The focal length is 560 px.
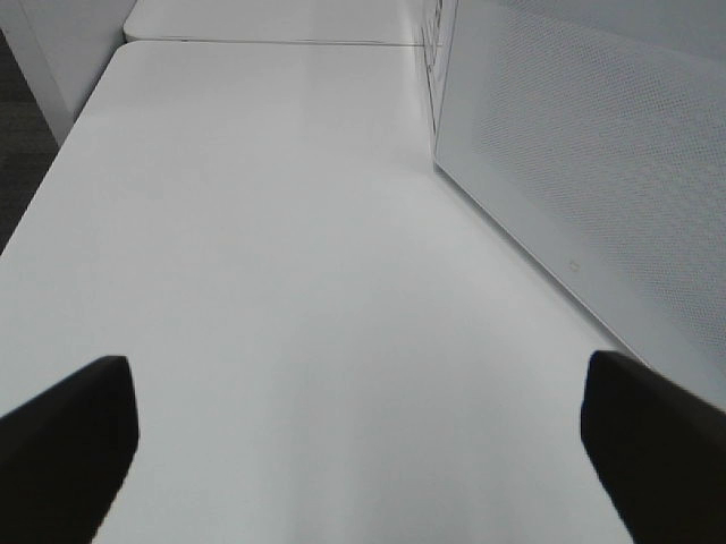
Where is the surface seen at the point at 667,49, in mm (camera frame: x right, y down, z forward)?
(157, -102, 289)

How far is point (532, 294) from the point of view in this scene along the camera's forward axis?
16.49 inches

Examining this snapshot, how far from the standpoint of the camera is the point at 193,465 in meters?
0.332

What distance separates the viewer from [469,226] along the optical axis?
468 mm

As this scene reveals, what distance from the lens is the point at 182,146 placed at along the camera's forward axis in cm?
53.4

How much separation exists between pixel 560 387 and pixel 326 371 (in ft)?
0.506

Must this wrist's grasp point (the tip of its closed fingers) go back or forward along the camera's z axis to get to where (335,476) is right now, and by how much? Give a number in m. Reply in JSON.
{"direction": "forward", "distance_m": 0.207}

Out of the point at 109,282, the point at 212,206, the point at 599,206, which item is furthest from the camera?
the point at 212,206

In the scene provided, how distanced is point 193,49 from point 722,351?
0.596m

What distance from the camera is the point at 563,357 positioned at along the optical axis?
383 millimetres

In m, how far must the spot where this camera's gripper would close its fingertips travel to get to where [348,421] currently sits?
0.242

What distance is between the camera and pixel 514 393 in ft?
1.195

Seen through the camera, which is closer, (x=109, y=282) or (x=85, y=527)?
(x=85, y=527)

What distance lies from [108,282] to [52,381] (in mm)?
82

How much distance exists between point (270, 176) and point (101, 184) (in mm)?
146

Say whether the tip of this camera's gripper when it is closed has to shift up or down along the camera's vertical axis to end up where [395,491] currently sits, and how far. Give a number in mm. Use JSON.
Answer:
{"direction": "down", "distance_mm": 108}

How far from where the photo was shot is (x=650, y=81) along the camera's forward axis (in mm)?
304

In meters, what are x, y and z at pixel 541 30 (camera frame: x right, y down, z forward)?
(0.116, -0.140, 0.363)

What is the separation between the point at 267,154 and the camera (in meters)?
0.528

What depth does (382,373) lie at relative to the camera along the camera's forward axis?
0.373m

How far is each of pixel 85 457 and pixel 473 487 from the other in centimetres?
27.1

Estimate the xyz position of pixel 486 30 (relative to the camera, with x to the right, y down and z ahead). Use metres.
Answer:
(0.090, -0.157, 0.406)

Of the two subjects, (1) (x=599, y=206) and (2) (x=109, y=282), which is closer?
(1) (x=599, y=206)

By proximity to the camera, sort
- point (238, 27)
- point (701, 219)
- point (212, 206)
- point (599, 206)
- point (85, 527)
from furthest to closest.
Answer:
1. point (238, 27)
2. point (212, 206)
3. point (599, 206)
4. point (701, 219)
5. point (85, 527)

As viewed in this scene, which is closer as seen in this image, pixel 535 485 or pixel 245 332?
pixel 535 485

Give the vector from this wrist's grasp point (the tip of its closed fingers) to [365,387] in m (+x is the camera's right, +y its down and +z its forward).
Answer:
(0.003, 0.060, 0.245)

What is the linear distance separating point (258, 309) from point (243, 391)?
0.064 meters
